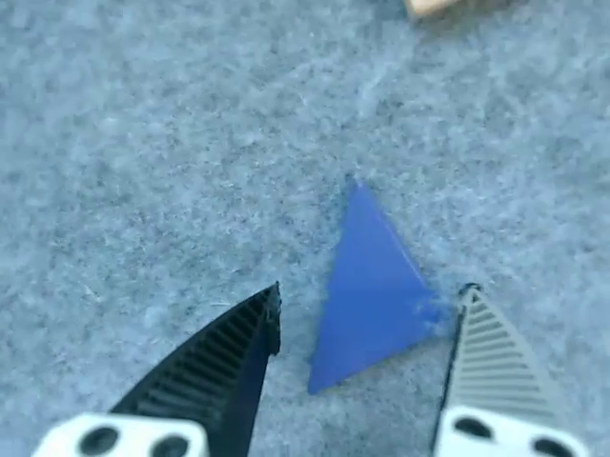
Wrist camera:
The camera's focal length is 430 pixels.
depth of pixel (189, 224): 12 centimetres.
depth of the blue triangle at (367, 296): 12 centimetres.
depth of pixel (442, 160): 11 centimetres.
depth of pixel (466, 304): 11 centimetres.
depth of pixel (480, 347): 9 centimetres.
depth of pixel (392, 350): 12 centimetres.
